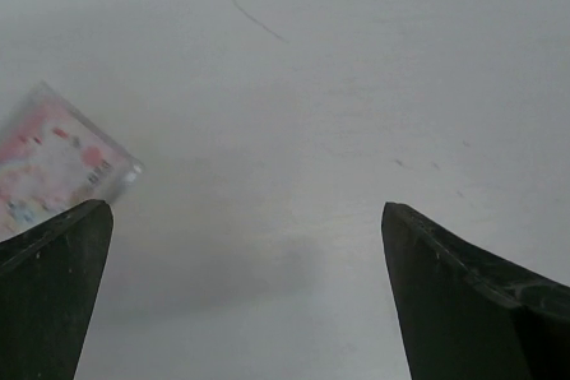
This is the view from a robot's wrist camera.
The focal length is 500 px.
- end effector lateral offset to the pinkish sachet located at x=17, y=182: Left by 11.2 centimetres
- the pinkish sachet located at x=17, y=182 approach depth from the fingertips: 5.9 centimetres
